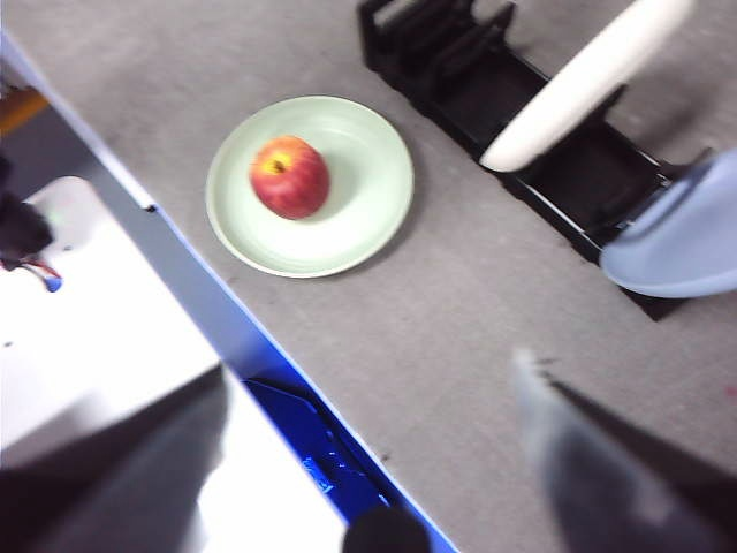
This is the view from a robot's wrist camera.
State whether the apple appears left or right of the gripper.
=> left
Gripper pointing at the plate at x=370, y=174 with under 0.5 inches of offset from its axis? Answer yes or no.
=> no
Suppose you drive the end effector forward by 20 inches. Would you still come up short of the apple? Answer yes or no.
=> no
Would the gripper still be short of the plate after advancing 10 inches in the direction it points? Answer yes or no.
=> yes
